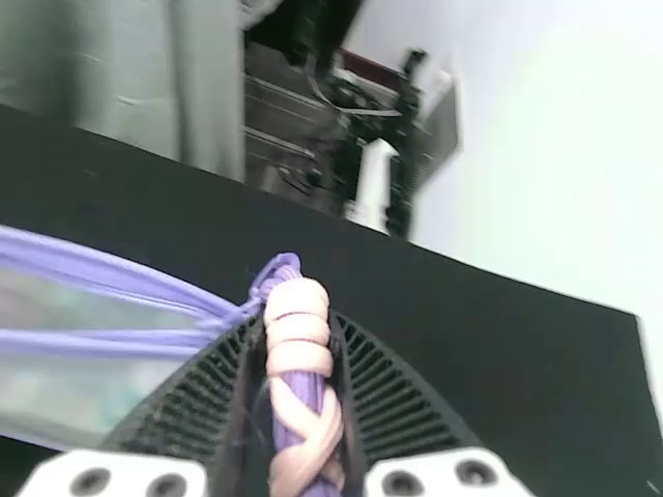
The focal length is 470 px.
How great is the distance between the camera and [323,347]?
124 mm

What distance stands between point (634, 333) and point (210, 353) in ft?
1.761

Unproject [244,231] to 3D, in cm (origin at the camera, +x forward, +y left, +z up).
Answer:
(41.2, 8.4, 1.5)

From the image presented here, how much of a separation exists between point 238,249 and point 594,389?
1.200ft

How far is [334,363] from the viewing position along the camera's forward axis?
12.2cm

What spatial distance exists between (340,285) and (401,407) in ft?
1.065

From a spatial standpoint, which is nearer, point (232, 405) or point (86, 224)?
point (232, 405)

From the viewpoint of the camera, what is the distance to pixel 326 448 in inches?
4.23

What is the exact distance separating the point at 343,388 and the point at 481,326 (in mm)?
369

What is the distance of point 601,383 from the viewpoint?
46.4 centimetres

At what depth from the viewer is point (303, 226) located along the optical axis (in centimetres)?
43.6

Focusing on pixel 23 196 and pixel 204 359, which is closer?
pixel 204 359

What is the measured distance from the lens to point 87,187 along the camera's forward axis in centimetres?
38.3

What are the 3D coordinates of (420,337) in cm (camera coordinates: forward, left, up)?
(42.1, -7.2, -7.9)

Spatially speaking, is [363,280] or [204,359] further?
[363,280]

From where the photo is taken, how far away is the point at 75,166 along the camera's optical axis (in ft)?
1.277

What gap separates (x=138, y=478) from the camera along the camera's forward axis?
7.2 centimetres
